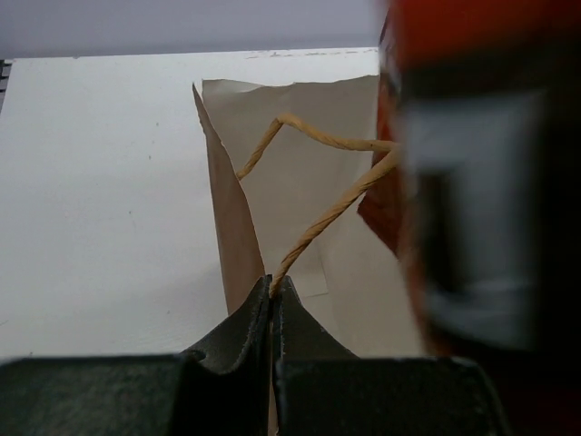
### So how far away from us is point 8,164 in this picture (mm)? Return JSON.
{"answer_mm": 466}

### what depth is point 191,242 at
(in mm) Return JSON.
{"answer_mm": 443}

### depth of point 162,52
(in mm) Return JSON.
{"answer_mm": 604}

